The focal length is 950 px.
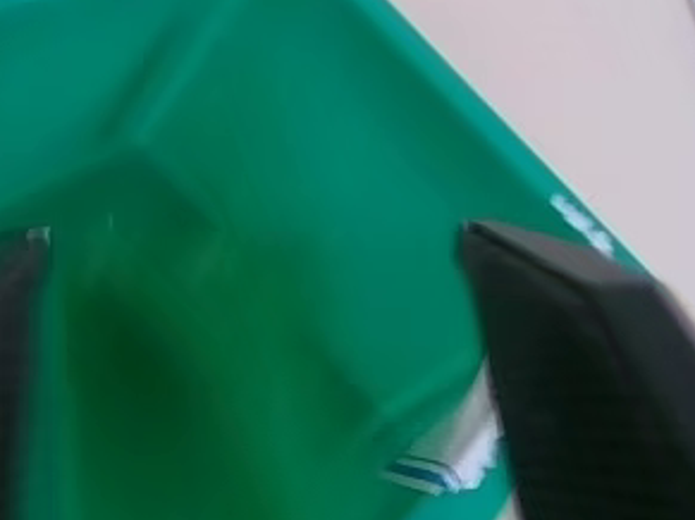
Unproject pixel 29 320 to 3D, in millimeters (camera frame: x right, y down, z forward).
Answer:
(-30, 6, 88)

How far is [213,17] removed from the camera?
0.218m

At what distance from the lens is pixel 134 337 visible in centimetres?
22.9

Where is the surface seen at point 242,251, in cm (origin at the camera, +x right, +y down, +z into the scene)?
(-2.9, -0.2, 25.7)

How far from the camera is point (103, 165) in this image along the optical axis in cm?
24.6

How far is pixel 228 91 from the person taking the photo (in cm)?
23.9

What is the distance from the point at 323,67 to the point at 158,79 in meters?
0.041

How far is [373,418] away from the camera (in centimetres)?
25.6

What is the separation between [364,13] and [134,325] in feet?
0.308

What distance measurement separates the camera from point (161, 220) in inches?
9.82

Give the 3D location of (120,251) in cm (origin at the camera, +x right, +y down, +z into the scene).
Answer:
(-5.9, -0.2, 24.0)

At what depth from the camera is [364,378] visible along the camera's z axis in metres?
0.259

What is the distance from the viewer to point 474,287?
10.4 centimetres

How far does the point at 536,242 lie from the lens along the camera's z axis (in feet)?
0.321
